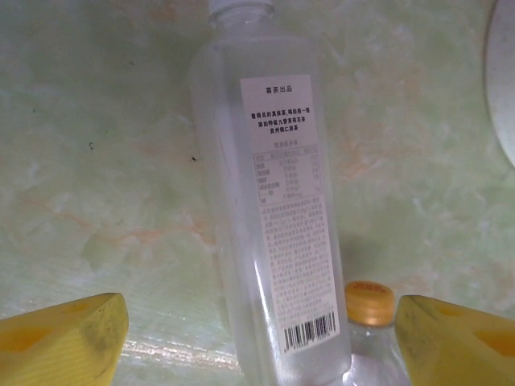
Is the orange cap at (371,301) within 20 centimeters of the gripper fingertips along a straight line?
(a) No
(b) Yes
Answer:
(b)
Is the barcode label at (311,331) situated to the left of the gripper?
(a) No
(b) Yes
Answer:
(a)
